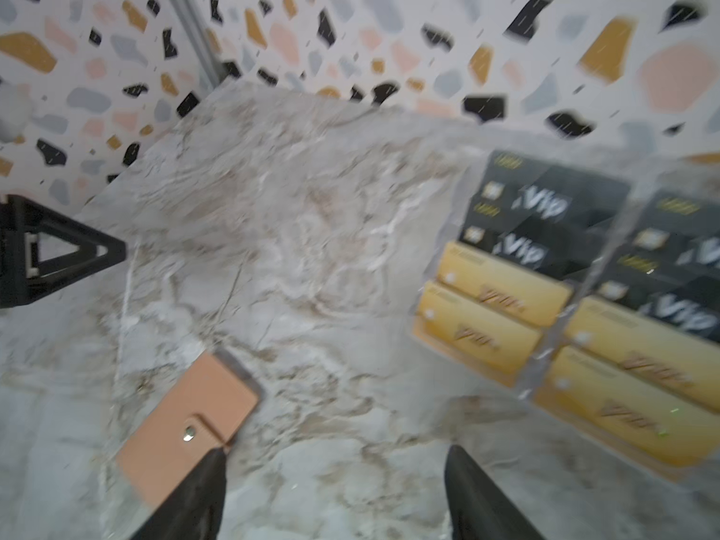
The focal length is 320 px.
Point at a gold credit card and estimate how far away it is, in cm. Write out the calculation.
Position in the image: (682, 362)
Opposite edges: (655, 382), (676, 330)
Size in the image = √((676 − 655)² + (382 − 330)²) = 56 px
True size ≈ 3.2 cm
Distance from the camera = focal length × true size ÷ size in the image = 320 × 3.2 ÷ 56 = 18.3 cm
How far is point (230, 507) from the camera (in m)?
0.248
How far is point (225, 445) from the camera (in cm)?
26.7
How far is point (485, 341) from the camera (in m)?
0.244
